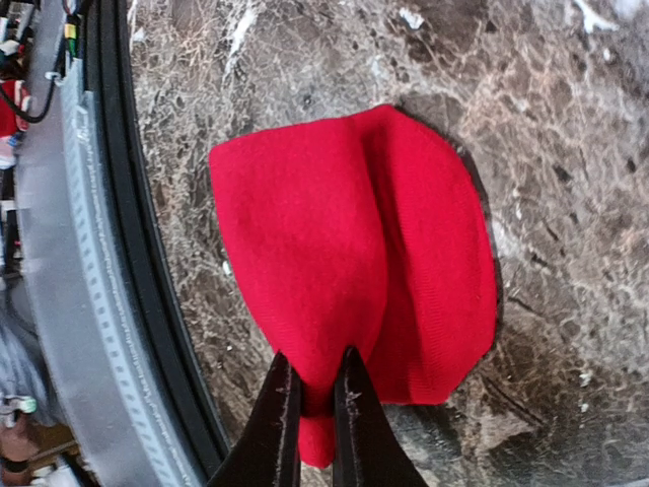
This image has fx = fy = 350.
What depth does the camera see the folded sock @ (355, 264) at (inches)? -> 2.9 in from the camera.
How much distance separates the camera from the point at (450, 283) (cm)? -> It's about 7.7 cm away.
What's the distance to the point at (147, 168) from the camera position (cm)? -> 15.7 cm or so.
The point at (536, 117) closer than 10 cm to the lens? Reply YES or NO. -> YES.
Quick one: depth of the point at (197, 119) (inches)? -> Around 5.1 in.
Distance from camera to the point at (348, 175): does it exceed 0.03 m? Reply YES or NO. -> YES.
